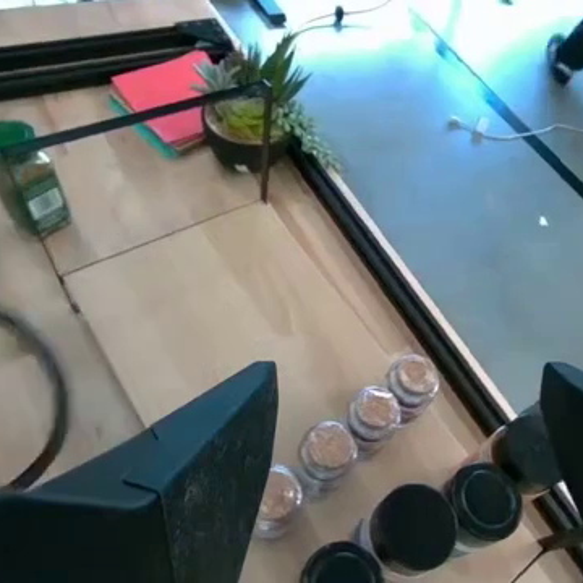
(1) Teleop here, how wide is the jar seen at column 412, row 378 so I can set the jaws in mm? No need to be exact.
Solution: roughly 35mm
(2) Report the point-to-point distance between the potted plant seen at column 232, row 119 and the jar seen at column 412, row 378. Answer in mm. No need to be exact.
Solution: Straight line: 347mm.
